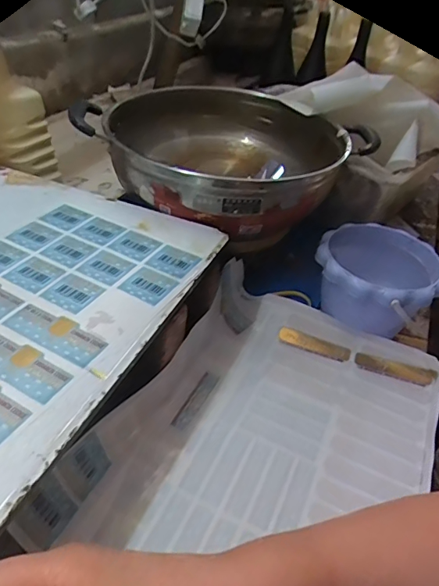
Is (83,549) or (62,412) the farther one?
(62,412)

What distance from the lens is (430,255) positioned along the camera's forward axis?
1.955ft

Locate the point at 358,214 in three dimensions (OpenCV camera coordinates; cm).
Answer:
(23.2, -13.1, 77.6)

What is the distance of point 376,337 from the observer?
0.586 metres

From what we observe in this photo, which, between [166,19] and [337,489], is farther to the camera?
[166,19]

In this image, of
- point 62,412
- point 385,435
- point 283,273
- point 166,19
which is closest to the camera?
point 62,412

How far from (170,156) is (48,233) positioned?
263mm

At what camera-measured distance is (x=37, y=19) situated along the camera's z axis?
3.162 feet

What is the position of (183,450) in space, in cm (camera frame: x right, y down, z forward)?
(-3.6, 16.1, 47.4)

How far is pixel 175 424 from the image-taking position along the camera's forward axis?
1.614ft

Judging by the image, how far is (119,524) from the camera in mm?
409

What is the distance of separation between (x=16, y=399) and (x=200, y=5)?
0.734 metres

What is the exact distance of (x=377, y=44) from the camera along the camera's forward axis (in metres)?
1.235

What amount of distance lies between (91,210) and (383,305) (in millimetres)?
365

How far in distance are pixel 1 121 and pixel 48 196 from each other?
148 millimetres

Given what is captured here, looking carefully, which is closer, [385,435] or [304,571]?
[304,571]

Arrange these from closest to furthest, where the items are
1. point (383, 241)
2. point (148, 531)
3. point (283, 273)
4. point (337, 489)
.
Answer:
1. point (148, 531)
2. point (337, 489)
3. point (383, 241)
4. point (283, 273)

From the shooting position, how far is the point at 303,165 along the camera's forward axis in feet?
2.354

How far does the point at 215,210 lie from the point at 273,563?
1.222 ft

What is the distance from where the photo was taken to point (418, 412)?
1.769 ft

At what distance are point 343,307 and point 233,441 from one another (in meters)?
0.218

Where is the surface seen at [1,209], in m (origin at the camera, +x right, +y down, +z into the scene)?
(-0.259, -0.099, 0.551)

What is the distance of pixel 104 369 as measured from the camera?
380 millimetres
